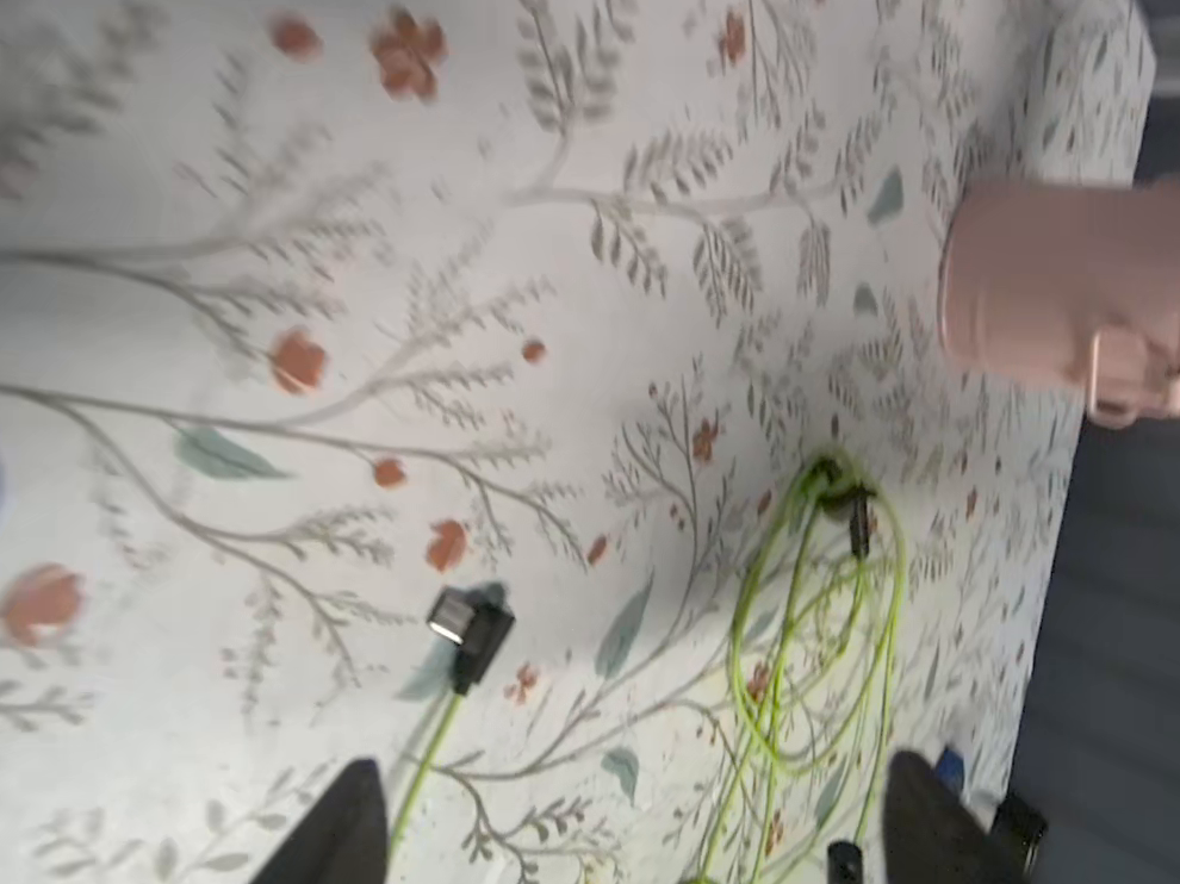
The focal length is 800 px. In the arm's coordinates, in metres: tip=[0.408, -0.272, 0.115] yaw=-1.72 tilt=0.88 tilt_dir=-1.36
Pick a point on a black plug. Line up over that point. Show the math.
Black plug: pixel (474, 621)
Going straight down, the gripper lands at: (271, 559)
Gap right in the picture ~ 0.045 m
Gap up in the picture ~ -0.031 m
Picture right, in the arm's axes = (cos(yaw), sin(yaw)) = (cos(-1.72), sin(-1.72)) = (-0.149, -0.989)
Picture up, in the arm's axes = (-sin(yaw), cos(yaw)) = (0.989, -0.149)
Move = gap right * picture right + gap up * picture up = 0.045 * (-0.149, -0.989) + (-0.031) * (0.989, -0.149) = (-0.037, -0.040) m
Target = tip + move = (0.408, -0.272) + (-0.037, -0.040) = (0.371, -0.312) m
Length of the move = sqrt((-0.037)**2 + (-0.040)**2) = 0.054 m
Lined up before moving (within 0.02 m)? 0.054 >= 0.02, so no
